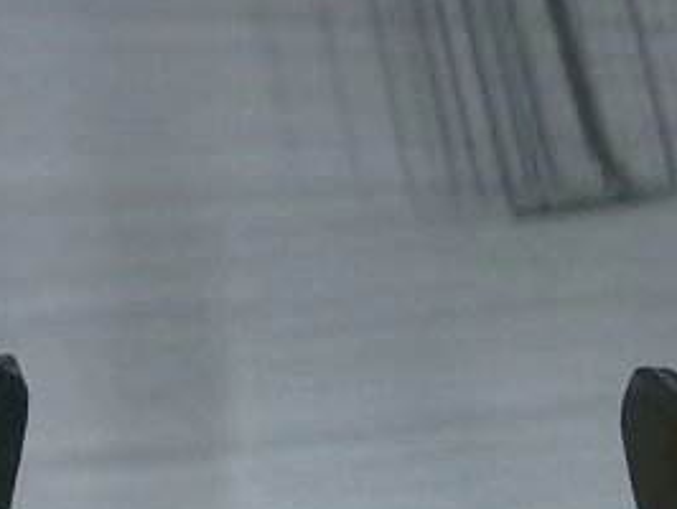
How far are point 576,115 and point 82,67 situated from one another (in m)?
0.193

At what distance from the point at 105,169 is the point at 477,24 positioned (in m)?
0.158

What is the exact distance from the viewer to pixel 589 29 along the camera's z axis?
41.3 cm

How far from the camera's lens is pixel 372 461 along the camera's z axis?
0.354 m

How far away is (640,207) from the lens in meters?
0.404

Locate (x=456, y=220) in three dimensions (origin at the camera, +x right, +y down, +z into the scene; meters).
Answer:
(0.045, -0.013, 0.380)

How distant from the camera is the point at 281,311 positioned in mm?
354

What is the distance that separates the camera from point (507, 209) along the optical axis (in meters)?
0.387

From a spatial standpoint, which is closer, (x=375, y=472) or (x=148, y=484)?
(x=148, y=484)

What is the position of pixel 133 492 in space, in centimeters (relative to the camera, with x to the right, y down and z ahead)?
(-6.7, 7.8, 32.9)

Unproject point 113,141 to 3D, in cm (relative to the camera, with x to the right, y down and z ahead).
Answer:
(-7.8, -3.9, 34.8)

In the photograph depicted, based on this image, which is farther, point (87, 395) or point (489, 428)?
point (489, 428)

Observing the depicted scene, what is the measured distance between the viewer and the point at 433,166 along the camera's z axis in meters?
0.381

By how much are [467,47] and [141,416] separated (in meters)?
0.189

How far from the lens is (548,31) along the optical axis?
0.407 meters

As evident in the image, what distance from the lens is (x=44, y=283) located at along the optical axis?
13.10 inches

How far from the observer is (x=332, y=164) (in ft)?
1.211

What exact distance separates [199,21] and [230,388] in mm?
132

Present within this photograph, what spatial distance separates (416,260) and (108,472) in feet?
0.435

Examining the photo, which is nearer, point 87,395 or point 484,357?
point 87,395

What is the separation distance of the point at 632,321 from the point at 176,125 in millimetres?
192
